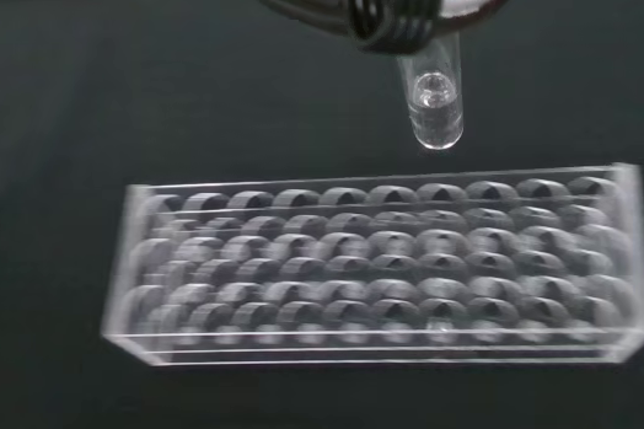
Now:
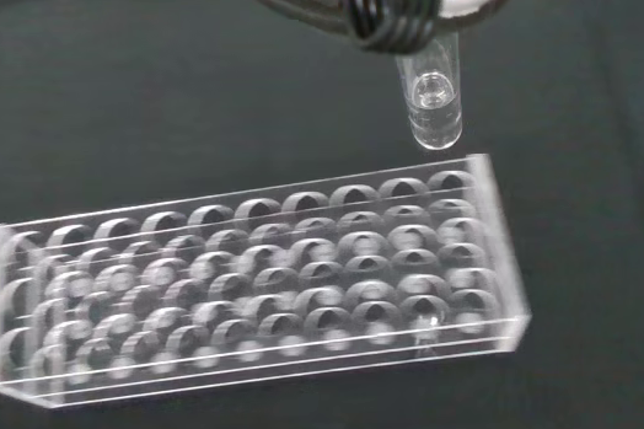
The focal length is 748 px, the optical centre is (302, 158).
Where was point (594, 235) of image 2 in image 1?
out of view
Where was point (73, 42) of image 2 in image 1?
[204, 18]
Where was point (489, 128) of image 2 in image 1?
[619, 138]
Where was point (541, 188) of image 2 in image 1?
out of view
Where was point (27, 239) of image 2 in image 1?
[164, 201]
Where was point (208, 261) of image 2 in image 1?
[324, 241]
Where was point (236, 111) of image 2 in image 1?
[359, 98]
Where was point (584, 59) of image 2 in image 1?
out of view
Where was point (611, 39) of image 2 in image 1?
out of view
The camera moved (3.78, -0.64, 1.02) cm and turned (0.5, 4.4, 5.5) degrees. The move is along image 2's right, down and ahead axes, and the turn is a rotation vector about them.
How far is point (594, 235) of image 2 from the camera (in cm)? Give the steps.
In image 1: out of view, so can't triangulate
Depth by eye ≈ 41.2 cm
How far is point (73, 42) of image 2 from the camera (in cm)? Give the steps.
In image 1: (204, 18)
Lens distortion: small
Corrected for the turn = (204, 18) rotated by (-0.5, -4.4, -5.5) degrees = (132, 36)
Shift in x = 132 - 73 = 59 px
Pixels from centre = 132 - 302 = -170 px
Depth = (focal length * move right - pixels from centre * move ahead) / shift = (748 * 3.78 - (-170) * 1.02) / 59 = (2827.44 - (-173.4)) / 59 = 3000.84 / 59 = 50.9 cm
